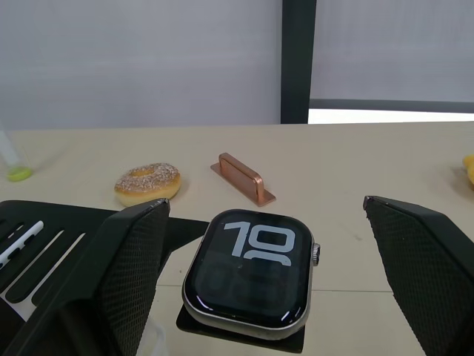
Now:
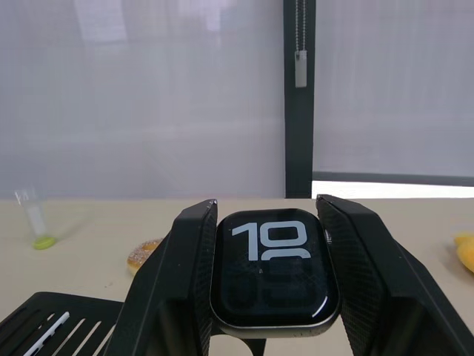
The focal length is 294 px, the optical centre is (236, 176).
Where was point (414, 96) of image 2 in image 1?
[426, 9]
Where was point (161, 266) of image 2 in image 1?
on the gripper
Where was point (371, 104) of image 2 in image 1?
[377, 19]
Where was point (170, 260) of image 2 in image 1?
on the gripper
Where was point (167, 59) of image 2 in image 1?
out of view
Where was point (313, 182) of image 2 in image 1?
[310, 109]
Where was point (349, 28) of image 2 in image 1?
out of view
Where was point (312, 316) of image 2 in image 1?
on the gripper
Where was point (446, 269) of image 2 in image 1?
[453, 189]
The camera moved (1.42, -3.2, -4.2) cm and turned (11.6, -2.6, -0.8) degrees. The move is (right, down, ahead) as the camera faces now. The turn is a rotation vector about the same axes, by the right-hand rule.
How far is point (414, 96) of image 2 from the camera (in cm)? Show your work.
In image 1: (426, 9)
Lens distortion: too large to triangulate
Depth by eye ≈ 74.0 cm
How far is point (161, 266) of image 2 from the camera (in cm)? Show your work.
In image 1: it moves with the camera, so can't triangulate
Depth by eye ≈ 6.6 cm
